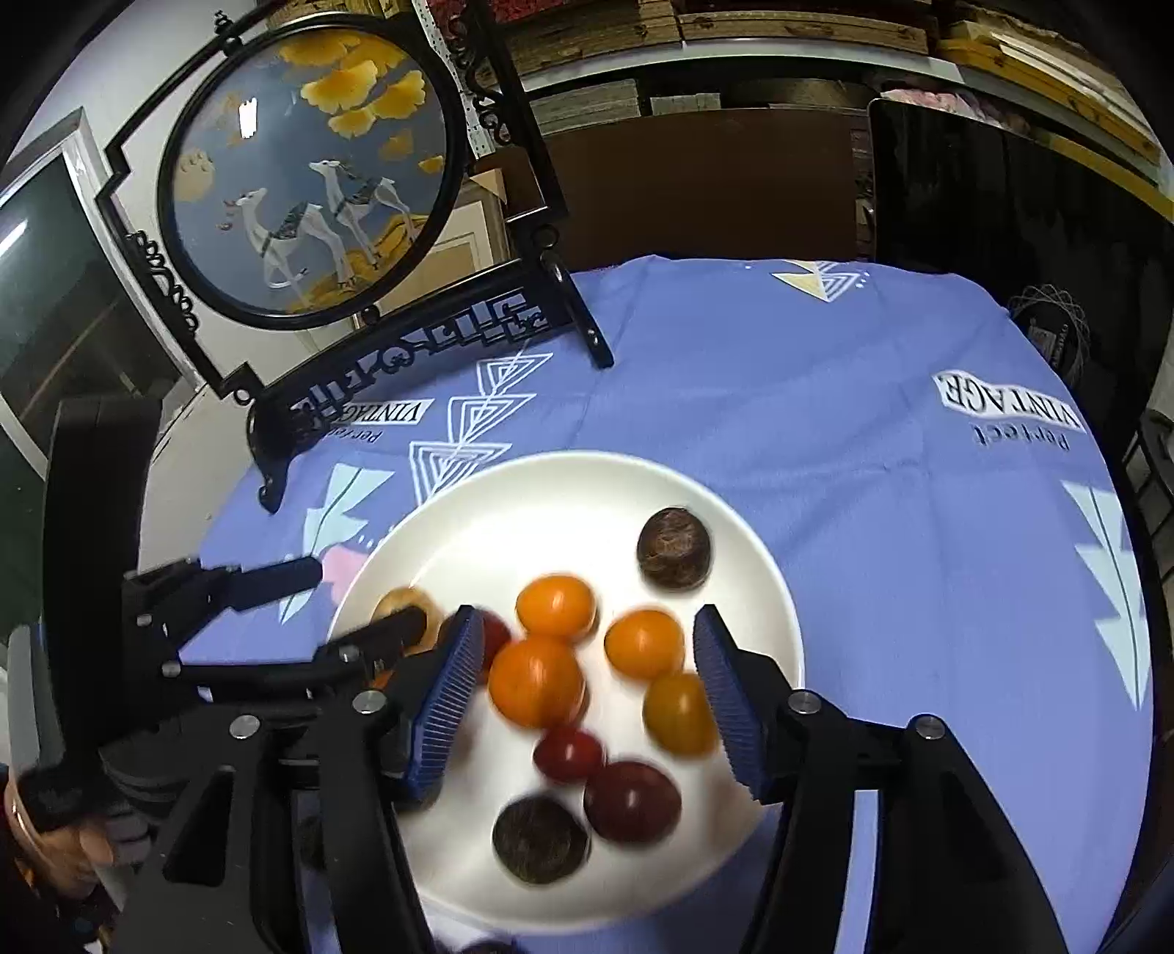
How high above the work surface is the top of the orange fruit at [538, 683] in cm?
4.2
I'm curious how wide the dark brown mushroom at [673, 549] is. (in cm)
3.7
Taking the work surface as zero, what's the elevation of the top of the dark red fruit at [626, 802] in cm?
4.2
